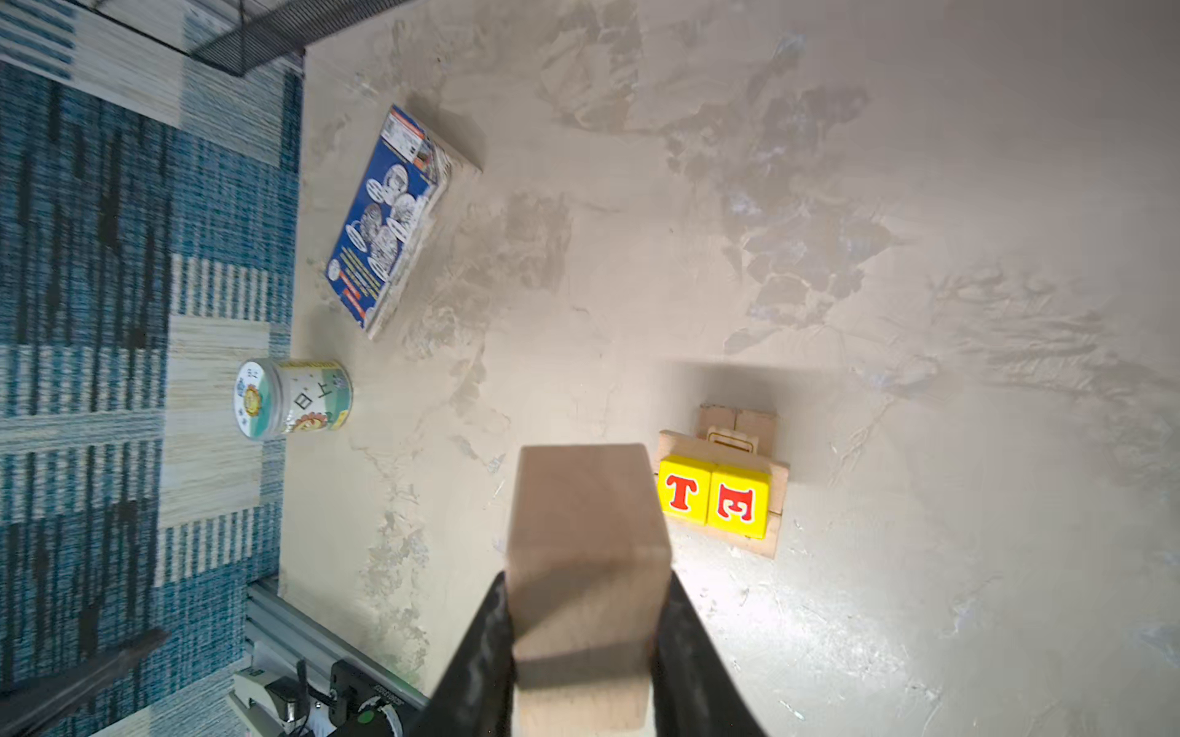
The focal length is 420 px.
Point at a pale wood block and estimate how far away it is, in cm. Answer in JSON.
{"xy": [587, 572], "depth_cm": 7.4}
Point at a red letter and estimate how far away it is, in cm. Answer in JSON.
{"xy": [686, 487], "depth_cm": 23.3}
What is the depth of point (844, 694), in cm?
26.3
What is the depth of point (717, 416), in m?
0.285
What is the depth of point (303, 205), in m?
0.548
